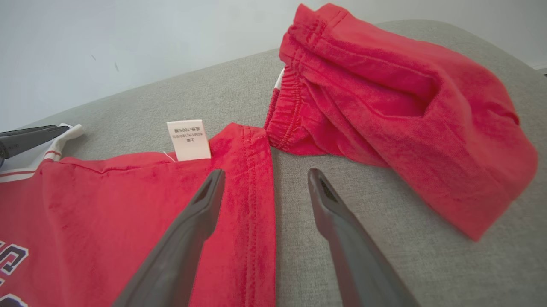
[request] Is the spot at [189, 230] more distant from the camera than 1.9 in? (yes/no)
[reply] Yes.
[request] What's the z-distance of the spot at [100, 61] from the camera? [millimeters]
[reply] 441 mm.
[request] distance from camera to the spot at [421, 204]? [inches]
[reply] 4.6 in.
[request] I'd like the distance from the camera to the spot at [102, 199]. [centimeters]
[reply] 17.2 cm.
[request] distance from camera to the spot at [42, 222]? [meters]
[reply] 0.173 m.
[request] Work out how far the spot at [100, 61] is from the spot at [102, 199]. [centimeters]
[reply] 44.1 cm.
